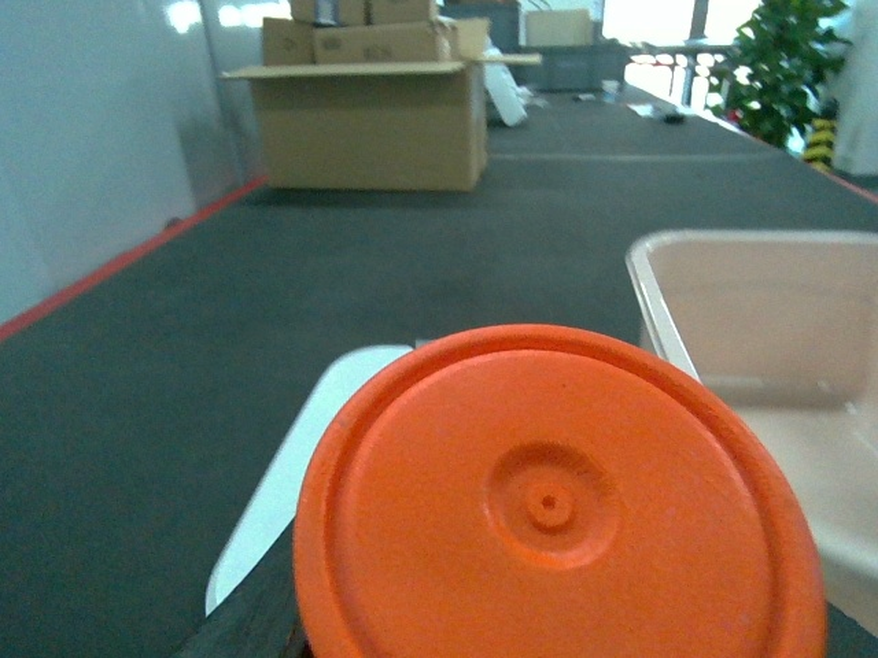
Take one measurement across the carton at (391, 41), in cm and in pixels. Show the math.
True size: about 28.8 cm
Endpoints: (314, 44), (457, 40)
Apparent size = sqrt((457 - 314)^2 + (44 - 40)^2) = 143 px
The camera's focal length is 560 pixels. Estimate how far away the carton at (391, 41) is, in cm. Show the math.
Distance = focal length * true size / apparent size = 560 * 28.8 / 143 = 112.8 cm
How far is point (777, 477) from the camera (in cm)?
6.5
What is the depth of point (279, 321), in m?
0.684
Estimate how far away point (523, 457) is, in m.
0.066
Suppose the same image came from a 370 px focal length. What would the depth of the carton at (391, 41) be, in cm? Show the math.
Distance = focal length * true size / apparent size = 370 * 28.8 / 143 = 74.5 cm
